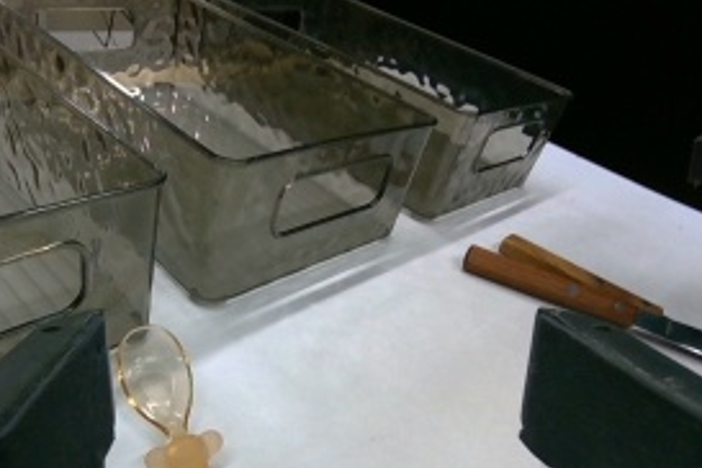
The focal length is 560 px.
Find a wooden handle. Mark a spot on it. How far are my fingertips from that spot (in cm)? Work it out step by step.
Where the fingertips would meet: pixel (322, 338), depth ≈ 11.4 cm
Wooden handle: pixel (507, 271), depth ≈ 32.8 cm
Forward = object depth − fingertip depth = 32.8 − 11.4 = 21.4 cm
Right of the fingertips ≈ 12.7 cm
Down from the fingertips ≈ -2.5 cm
Distance = √(forward² + right² + down²) = √(21.4² + 12.7² + (-2.5)²) = 25.0 cm
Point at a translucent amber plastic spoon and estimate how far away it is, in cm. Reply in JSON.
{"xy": [153, 358], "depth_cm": 23.5}
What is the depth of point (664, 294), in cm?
36.5
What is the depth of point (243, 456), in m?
0.207
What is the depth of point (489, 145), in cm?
37.0
